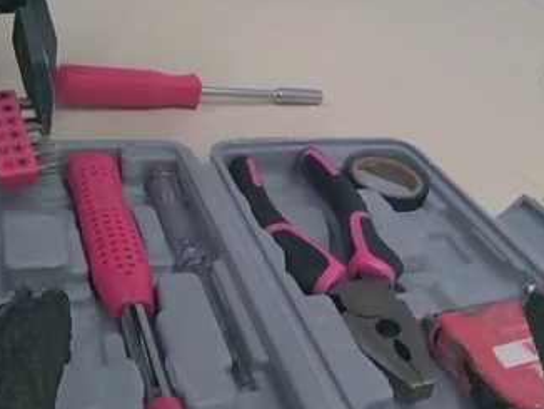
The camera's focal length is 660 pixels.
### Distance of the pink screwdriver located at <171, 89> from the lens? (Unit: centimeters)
39.5 centimeters

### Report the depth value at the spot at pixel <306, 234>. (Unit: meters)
0.274 meters

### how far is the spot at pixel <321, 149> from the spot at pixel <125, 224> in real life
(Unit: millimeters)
130 millimeters

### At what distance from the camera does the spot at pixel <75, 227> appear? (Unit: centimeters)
25.9 centimeters

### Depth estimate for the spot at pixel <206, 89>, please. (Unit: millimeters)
414 millimeters

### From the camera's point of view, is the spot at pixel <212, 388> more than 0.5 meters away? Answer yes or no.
no

